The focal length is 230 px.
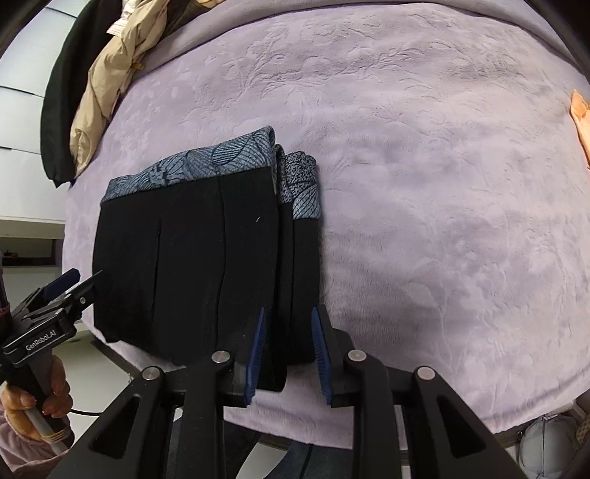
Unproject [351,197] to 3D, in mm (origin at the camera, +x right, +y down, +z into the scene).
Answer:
(47, -35, 187)

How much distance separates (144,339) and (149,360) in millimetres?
112

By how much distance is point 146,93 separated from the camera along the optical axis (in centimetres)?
30.9

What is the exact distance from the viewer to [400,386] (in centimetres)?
6.3

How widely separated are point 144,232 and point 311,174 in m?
0.165

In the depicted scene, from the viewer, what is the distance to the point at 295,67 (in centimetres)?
21.4

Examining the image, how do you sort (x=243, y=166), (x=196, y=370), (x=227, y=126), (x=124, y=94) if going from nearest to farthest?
(x=196, y=370)
(x=243, y=166)
(x=227, y=126)
(x=124, y=94)

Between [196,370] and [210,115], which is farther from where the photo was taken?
[210,115]

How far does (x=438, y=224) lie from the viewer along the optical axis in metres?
0.159

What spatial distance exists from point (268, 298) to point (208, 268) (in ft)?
0.175

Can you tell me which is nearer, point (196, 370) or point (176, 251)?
point (196, 370)

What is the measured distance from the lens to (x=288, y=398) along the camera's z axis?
0.601 feet

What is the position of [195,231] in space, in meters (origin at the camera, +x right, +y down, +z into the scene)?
(-0.079, -0.007, 0.173)

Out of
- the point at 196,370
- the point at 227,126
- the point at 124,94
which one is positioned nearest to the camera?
the point at 196,370

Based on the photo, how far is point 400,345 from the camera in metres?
0.161

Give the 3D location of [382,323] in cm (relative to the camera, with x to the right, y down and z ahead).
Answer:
(7.1, 6.6, 16.8)

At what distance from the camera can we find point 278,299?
0.154m

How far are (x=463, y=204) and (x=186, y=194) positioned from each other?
231 millimetres

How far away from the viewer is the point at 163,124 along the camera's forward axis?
277mm

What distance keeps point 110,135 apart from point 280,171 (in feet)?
1.491

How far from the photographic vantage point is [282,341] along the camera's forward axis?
0.150 m

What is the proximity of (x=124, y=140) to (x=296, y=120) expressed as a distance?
13.32 inches

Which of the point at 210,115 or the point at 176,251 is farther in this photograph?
the point at 210,115
